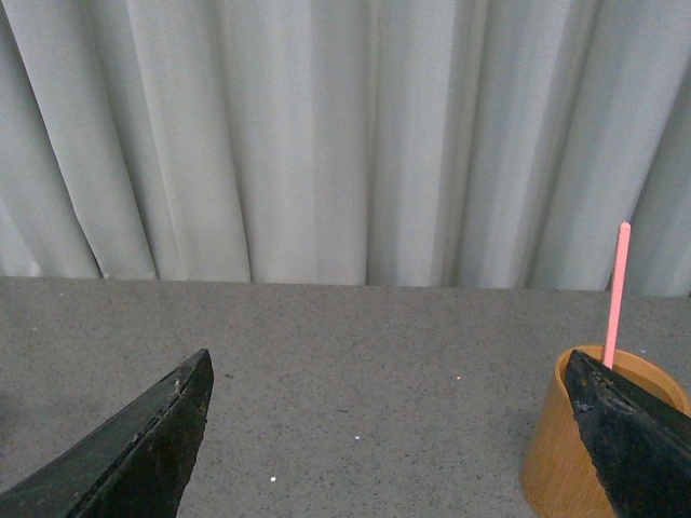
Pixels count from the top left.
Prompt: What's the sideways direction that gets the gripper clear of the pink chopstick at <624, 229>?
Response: left

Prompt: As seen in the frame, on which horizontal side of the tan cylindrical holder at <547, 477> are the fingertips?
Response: left

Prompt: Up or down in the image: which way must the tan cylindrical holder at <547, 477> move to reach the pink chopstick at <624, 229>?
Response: up

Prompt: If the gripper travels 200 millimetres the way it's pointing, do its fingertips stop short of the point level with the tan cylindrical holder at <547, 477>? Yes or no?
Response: no

